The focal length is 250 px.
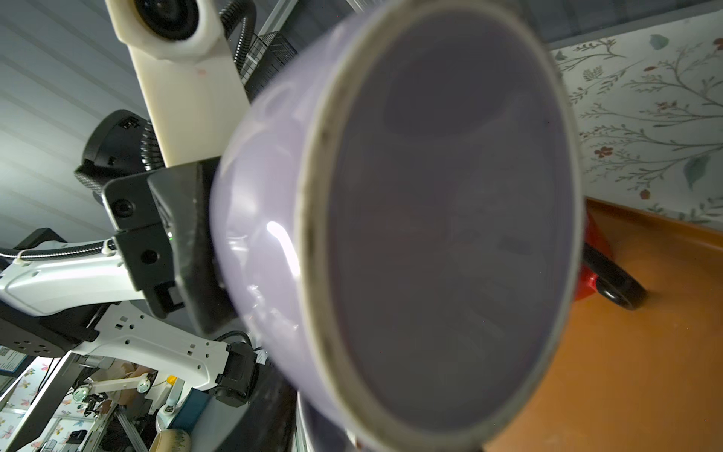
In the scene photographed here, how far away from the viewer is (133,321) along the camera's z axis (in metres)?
0.356

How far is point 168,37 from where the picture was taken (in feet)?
0.324

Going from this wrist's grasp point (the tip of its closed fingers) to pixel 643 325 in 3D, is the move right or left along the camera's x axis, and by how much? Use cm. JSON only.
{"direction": "right", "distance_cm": 22.8}

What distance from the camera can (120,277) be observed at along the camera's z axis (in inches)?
9.92

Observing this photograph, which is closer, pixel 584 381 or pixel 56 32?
pixel 584 381

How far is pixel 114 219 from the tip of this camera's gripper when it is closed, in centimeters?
10.9

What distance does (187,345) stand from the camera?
404 millimetres

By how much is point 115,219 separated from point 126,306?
1.147 feet

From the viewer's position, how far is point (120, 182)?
10.3 cm

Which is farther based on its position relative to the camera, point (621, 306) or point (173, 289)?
point (621, 306)

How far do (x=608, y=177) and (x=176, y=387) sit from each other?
3.659ft

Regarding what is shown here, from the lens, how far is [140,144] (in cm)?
16.6

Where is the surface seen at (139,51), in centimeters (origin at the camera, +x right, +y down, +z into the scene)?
(-8.1, -6.2, 9.8)

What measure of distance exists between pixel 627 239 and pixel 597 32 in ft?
1.076

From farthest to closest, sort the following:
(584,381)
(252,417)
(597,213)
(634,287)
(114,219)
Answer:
(597,213), (584,381), (634,287), (114,219), (252,417)

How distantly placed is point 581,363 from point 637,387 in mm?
31

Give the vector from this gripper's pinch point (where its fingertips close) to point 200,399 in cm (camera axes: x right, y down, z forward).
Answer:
(-44.0, 45.0, 66.2)

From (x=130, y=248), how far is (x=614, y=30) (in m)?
0.574

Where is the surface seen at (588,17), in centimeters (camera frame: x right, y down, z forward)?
(35.6, -28.2, 37.5)

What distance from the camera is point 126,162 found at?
163mm

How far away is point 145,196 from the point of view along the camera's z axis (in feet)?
0.351

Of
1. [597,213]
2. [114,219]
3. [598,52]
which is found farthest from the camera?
[598,52]

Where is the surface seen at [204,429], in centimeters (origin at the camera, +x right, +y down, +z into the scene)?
(-39.5, 53.9, 69.4)

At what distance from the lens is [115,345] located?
1.109 feet

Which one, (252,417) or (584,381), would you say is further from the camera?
(584,381)

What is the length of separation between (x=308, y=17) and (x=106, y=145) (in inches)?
24.03

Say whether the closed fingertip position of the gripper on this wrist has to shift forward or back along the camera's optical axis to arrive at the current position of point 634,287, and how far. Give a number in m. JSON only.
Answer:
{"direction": "forward", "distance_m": 0.085}
